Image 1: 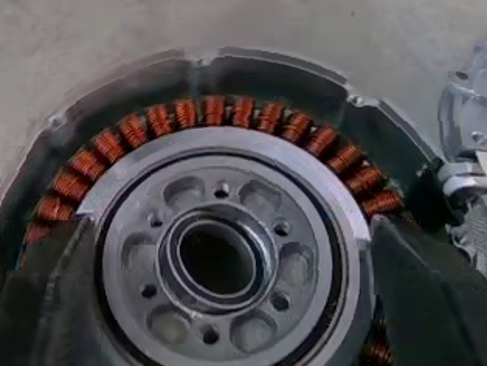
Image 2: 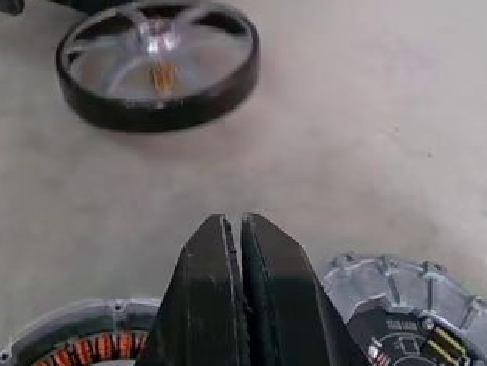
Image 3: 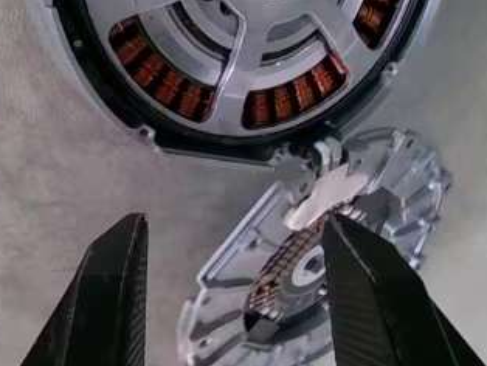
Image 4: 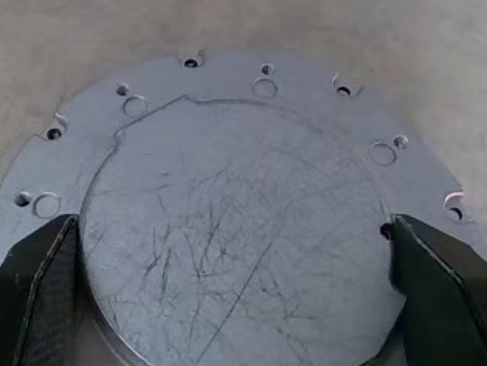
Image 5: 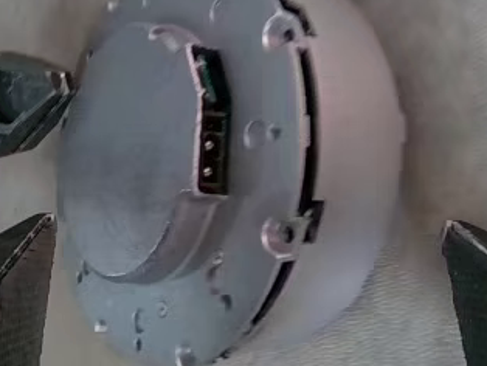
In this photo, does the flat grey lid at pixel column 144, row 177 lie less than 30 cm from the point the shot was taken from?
Yes
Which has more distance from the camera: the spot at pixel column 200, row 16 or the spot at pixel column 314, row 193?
spot at pixel column 200, row 16
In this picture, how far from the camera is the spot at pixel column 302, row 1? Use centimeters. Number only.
11.2
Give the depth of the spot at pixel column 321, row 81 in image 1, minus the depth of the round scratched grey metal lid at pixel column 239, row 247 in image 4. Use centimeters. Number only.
4.2
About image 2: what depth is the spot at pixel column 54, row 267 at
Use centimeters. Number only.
21.4
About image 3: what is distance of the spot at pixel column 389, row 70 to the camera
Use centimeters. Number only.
15.7
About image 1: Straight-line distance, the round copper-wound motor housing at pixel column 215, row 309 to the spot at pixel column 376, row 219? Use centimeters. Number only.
3.2
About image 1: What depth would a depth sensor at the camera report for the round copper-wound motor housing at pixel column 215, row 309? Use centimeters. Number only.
10.9
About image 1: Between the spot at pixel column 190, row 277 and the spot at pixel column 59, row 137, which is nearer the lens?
spot at pixel column 190, row 277
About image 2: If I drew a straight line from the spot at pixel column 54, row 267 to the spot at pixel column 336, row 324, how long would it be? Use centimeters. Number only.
15.8
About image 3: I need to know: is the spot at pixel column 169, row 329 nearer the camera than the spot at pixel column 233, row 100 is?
No
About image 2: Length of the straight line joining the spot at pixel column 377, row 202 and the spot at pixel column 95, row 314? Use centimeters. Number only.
11.4
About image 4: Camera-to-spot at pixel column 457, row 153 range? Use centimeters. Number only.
16.4
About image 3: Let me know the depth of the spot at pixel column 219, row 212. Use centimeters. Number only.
16.7
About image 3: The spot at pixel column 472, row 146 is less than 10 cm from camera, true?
No
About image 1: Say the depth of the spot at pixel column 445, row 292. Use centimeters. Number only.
8.1
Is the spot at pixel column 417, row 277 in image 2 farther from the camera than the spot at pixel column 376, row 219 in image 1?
Yes
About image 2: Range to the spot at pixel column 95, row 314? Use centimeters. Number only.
17.7
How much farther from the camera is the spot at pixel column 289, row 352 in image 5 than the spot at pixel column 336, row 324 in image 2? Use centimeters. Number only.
7.1
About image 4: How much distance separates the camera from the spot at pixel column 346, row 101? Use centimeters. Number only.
12.5
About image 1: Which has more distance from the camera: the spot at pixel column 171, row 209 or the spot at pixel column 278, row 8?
spot at pixel column 278, row 8
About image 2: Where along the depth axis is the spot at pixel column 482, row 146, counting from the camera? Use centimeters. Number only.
25.7
